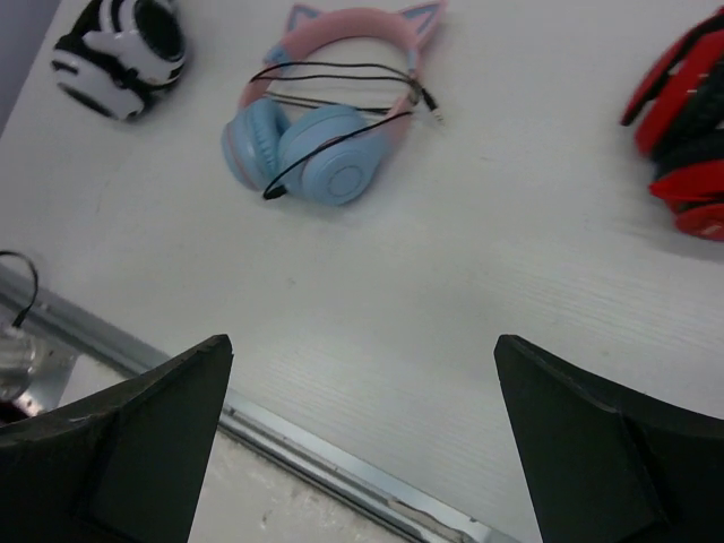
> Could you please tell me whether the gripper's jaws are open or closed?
The gripper's jaws are open.
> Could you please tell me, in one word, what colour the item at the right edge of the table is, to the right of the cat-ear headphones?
Red
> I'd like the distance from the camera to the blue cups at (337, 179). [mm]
367 mm
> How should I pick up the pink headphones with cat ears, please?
Gently by the headband, minding the loose cable.
